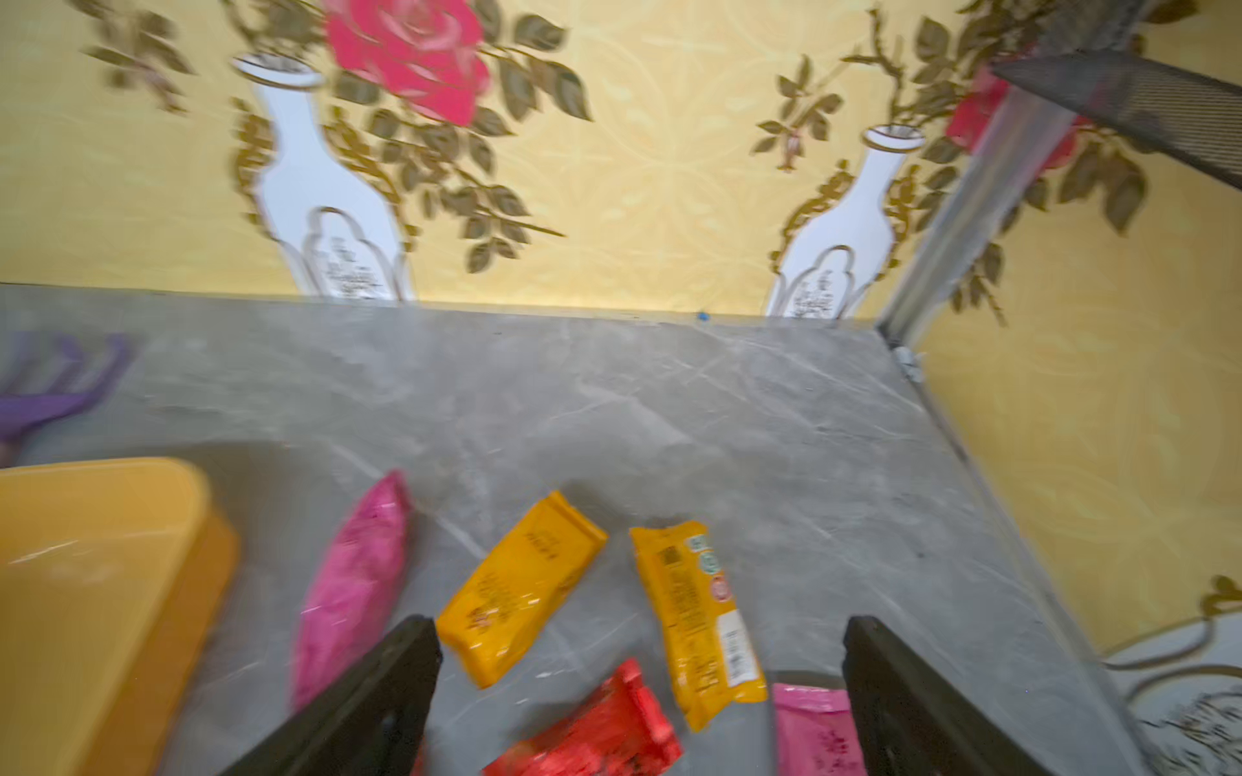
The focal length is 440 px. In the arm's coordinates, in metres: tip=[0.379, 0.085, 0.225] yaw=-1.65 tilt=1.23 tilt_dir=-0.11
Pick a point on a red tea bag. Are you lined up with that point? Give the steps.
Red tea bag: at (614, 739)
Going straight down, the gripper lands at: (598, 755)
Offset right in the image ≈ 0.008 m
Offset up in the image ≈ 0.008 m
Image right, in the arm's axes = (cos(yaw), sin(yaw)) = (cos(-1.65), sin(-1.65)) = (-0.079, -0.997)
Image up, in the arm's axes = (-sin(yaw), cos(yaw)) = (0.997, -0.079)
Move = offset right × image right + offset up × image up = 0.008 × (-0.079, -0.997) + 0.008 × (0.997, -0.079) = (0.007, -0.009) m
Target = tip + move = (0.379, 0.085) + (0.007, -0.009) = (0.386, 0.076) m
Length of the move = √(0.007² + (-0.009)²) = 0.011 m
Lined up (within 0.02 m)? 0.011 < 0.02, so yes
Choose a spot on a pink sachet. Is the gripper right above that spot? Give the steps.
Pink sachet: at (356, 588)
Going straight down, the gripper lands at: (598, 755)
Offset right in the image ≈ -0.149 m
Offset up in the image ≈ 0.068 m
Image right, in the arm's axes = (cos(yaw), sin(yaw)) = (cos(-1.65), sin(-1.65)) = (-0.079, -0.997)
Image up, in the arm's axes = (-sin(yaw), cos(yaw)) = (0.997, -0.079)
Move = offset right × image right + offset up × image up = -0.149 × (-0.079, -0.997) + 0.068 × (0.997, -0.079) = (0.080, 0.143) m
Target = tip + move = (0.379, 0.085) + (0.080, 0.143) = (0.459, 0.228) m
Length of the move = √(0.080² + 0.143²) = 0.164 m
Lined up (within 0.02 m)? 0.164 ≥ 0.02, so no
